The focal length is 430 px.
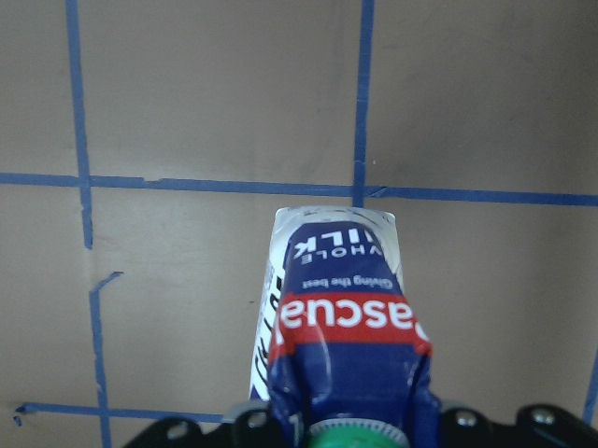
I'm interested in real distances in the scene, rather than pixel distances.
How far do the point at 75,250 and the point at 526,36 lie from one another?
0.434 metres

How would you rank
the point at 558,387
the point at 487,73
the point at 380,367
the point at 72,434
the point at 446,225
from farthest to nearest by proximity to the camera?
the point at 72,434 > the point at 558,387 > the point at 446,225 > the point at 487,73 > the point at 380,367

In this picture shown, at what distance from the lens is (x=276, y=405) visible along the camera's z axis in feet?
0.393

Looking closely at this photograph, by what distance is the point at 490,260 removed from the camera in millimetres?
391

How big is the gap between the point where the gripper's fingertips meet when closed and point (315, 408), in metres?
0.046

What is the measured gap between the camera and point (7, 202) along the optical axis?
0.399 m

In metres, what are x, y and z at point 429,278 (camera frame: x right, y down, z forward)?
(0.117, 0.050, 0.397)

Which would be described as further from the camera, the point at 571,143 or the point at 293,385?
the point at 571,143

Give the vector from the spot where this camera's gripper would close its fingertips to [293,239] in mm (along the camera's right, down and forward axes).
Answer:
(-15, -51, 15)

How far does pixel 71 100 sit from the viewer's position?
0.375 m

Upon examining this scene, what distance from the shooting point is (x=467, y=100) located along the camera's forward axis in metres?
0.360

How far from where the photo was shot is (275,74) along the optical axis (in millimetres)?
362

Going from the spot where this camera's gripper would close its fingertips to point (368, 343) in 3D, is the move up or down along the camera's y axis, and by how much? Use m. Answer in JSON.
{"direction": "up", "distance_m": 0.024}

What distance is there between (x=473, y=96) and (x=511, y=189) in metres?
0.086

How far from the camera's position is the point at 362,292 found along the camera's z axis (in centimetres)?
13.6

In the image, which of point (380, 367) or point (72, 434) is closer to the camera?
point (380, 367)

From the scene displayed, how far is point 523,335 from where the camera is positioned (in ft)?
1.332

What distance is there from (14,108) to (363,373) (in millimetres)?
399

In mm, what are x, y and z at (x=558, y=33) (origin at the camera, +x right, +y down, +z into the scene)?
(205, -153, 345)

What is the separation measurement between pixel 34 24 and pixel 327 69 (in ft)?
0.816

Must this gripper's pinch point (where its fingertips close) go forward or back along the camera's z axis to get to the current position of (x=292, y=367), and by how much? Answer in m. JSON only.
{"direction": "back", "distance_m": 0.036}

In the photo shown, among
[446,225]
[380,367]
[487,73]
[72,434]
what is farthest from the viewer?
[72,434]

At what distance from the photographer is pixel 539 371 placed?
0.414 m

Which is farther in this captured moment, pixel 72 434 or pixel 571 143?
pixel 72 434

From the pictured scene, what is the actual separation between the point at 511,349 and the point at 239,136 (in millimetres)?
320

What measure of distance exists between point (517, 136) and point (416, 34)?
0.395 ft

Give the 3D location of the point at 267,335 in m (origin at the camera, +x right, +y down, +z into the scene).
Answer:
(-0.015, 0.049, 0.190)
